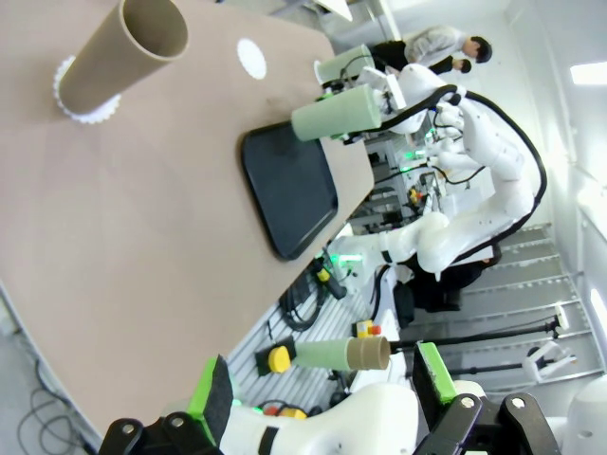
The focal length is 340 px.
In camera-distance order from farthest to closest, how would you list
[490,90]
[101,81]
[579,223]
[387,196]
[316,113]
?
[490,90] > [579,223] > [387,196] > [316,113] > [101,81]

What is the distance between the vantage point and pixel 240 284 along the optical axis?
0.549 metres

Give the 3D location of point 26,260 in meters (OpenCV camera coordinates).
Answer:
(-0.276, 0.027, 0.264)

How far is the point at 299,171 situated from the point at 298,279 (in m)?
0.317

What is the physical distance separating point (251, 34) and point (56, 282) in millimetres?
652

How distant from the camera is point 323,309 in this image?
1.083m

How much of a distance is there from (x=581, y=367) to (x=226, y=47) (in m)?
3.966

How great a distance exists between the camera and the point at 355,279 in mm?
1191

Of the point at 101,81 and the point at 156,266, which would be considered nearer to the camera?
the point at 101,81

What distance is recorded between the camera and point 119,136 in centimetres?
38.2

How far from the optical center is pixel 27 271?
0.263 metres

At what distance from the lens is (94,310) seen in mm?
326

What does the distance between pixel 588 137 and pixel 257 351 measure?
12.871 ft

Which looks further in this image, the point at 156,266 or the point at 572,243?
the point at 572,243

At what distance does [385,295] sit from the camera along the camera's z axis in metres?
1.491

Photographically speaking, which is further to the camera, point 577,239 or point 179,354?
point 577,239

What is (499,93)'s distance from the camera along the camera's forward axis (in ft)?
14.646

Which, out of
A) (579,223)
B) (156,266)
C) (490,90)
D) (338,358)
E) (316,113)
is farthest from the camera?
(490,90)

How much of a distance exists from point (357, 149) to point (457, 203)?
180.1 centimetres

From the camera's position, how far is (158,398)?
0.373 metres

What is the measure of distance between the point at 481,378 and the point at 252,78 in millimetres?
3687

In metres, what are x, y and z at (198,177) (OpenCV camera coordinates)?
(-0.158, -0.084, 0.501)

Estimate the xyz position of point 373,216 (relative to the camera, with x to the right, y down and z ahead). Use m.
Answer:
(0.550, -0.131, 2.694)
